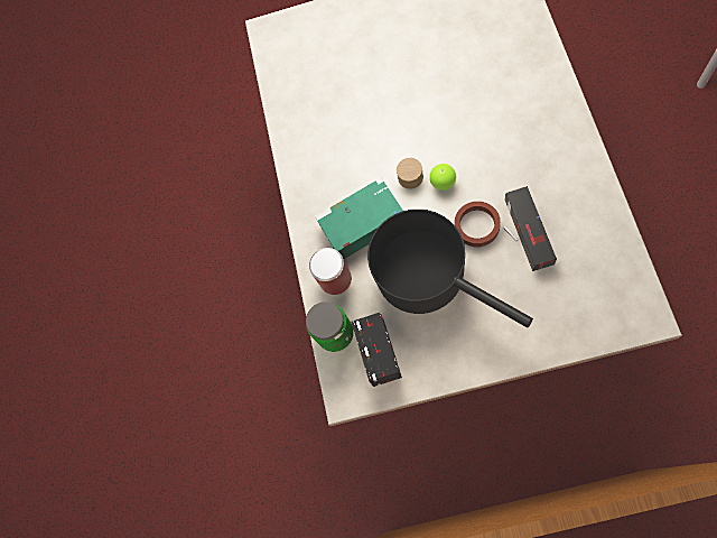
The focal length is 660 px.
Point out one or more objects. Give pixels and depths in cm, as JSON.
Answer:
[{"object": "can", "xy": [331, 270], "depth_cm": 137.4}, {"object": "jar", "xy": [329, 326], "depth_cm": 132.5}, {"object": "pot", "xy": [425, 265], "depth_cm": 145.8}, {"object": "box", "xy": [530, 229], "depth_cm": 141.1}]

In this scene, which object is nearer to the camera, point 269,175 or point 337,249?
point 337,249

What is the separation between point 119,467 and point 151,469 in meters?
0.11

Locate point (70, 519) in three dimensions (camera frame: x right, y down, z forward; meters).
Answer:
(-0.921, 0.800, 2.112)

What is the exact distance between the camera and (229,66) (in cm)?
257.5

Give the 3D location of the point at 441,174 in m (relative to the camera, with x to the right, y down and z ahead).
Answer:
(0.185, -0.210, 1.464)

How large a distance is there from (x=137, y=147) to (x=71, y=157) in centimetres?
27.0

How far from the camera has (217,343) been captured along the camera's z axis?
7.294ft

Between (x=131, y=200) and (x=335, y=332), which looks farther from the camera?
(x=131, y=200)

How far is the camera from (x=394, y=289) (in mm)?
1451

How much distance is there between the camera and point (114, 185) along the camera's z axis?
2.48 metres

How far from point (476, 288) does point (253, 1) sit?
187.0cm

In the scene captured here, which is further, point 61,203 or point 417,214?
point 61,203

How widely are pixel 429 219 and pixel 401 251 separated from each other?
10.8 cm

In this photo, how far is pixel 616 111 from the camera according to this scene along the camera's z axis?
2.27m

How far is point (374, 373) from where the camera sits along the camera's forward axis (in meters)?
1.33

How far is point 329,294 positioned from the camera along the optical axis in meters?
1.47

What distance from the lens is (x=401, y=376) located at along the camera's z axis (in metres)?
1.39
